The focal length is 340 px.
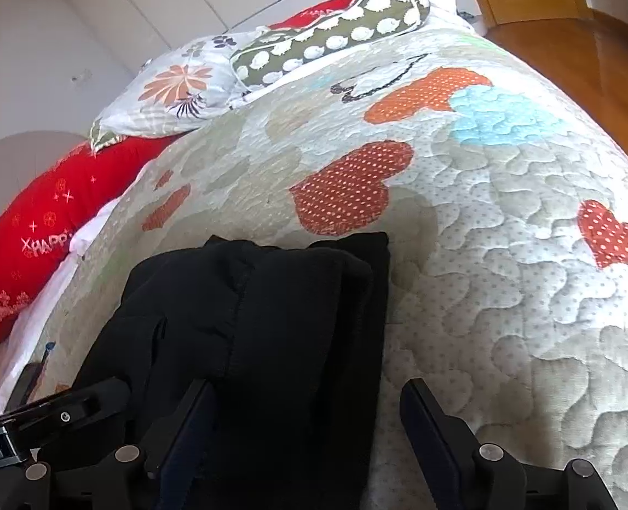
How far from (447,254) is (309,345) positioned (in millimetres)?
83

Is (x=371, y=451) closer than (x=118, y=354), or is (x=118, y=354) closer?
(x=371, y=451)

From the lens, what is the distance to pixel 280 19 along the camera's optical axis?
5.617ft

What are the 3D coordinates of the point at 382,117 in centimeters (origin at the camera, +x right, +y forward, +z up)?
(5.7, 26.1, 11.5)

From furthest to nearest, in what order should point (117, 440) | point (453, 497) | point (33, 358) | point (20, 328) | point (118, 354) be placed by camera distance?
point (20, 328) → point (33, 358) → point (118, 354) → point (117, 440) → point (453, 497)

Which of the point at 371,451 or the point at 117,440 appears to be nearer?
the point at 371,451

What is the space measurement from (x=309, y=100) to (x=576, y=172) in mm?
334

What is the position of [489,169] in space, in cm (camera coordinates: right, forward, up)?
(10.0, 17.3, 5.2)

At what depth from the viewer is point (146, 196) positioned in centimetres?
53.6

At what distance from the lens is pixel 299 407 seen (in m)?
0.100

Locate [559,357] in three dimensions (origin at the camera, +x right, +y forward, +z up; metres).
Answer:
(0.089, 0.094, -0.033)

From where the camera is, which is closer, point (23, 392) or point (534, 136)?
point (534, 136)

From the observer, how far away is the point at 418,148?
0.213 m

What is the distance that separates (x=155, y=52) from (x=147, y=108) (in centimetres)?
180.8

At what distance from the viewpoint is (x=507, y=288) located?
4.87 inches

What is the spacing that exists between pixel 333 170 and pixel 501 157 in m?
0.121

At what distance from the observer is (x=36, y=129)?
133.6cm

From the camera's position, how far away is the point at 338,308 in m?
0.121

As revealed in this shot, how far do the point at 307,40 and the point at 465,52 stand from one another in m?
0.349

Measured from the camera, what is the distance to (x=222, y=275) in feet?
0.469

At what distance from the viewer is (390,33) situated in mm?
501

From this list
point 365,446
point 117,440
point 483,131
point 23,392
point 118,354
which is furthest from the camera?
point 23,392

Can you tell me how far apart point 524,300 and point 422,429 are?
0.071 metres
